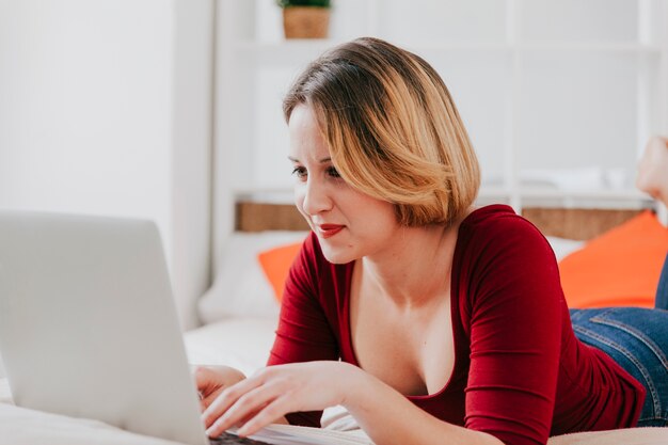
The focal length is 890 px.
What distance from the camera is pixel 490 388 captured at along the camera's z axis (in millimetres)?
1018

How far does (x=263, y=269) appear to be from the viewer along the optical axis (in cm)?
259

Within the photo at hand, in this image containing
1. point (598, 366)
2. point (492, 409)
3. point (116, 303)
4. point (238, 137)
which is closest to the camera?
point (116, 303)

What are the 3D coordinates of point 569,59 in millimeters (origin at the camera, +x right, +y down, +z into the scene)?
(725, -503, 2738)

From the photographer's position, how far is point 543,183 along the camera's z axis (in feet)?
9.00

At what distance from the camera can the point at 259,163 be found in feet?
9.76

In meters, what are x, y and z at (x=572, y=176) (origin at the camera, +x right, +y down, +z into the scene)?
(0.73, -0.14, 2.74)

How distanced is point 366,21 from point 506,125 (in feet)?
1.87

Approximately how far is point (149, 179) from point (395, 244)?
1460 millimetres

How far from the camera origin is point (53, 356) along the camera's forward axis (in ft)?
3.06

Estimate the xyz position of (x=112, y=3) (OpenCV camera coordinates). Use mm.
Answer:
(-638, -630, 2561)

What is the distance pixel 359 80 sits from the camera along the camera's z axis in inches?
43.7

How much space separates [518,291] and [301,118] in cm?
35

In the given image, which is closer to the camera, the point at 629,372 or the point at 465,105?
the point at 629,372

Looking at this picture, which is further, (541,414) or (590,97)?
(590,97)

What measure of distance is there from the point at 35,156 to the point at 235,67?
2.20ft

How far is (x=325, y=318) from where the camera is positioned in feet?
4.47

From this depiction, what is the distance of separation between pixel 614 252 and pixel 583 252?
0.26 feet

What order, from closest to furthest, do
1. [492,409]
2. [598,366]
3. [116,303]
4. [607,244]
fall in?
[116,303]
[492,409]
[598,366]
[607,244]

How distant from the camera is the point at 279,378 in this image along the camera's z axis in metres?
0.87

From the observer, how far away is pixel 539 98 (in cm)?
276

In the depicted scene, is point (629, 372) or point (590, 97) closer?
point (629, 372)

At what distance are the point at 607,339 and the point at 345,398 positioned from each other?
74 cm
